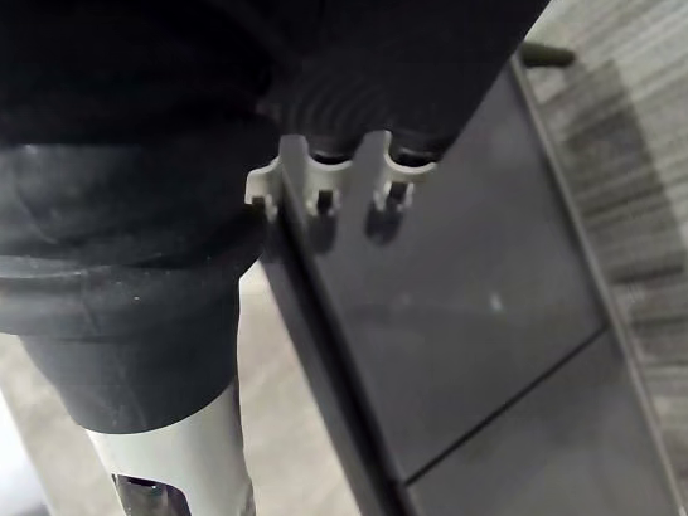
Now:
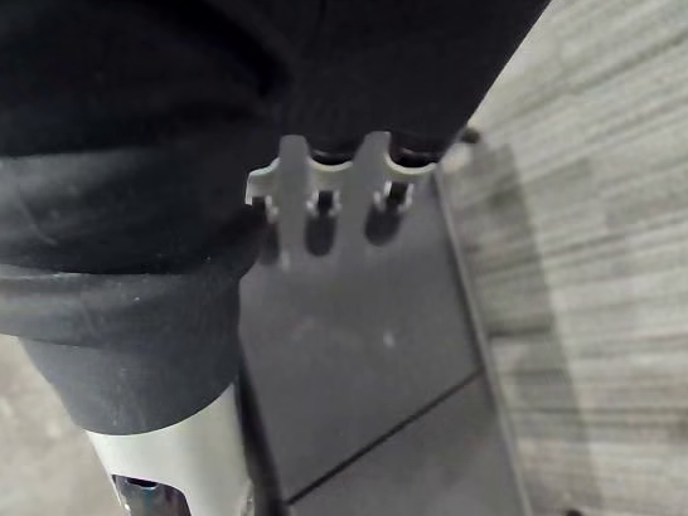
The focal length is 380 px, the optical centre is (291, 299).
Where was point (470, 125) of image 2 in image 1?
[561, 45]
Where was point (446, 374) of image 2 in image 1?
[565, 334]
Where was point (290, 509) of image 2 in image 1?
[409, 489]
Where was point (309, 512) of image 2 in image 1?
[430, 492]
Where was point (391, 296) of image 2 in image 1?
[492, 254]
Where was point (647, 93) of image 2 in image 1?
out of view
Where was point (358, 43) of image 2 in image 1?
on the gripper
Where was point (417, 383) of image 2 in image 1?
[533, 346]
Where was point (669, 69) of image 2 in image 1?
out of view
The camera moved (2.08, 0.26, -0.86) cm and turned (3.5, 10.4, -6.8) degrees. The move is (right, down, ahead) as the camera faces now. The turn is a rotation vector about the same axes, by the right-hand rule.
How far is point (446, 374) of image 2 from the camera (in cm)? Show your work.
In image 1: (565, 334)
Lens distortion: small
With the camera's turn undone = (565, 334) rotated by (-3.5, -10.4, 6.8) degrees = (467, 378)
Parallax in x = 467 - 446 = 21 px
Pixels from centre = 467 - 291 = 176 px
Depth = (focal length * move right - pixels from centre * move ahead) / parallax = (380 * 2.08 - 176 * (-0.86)) / 21 = (790.4 - (-151.36)) / 21 = 941.76 / 21 = 44.8 cm
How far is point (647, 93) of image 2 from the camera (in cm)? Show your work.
In image 1: out of view, so can't triangulate
Depth by eye: about 46.0 cm
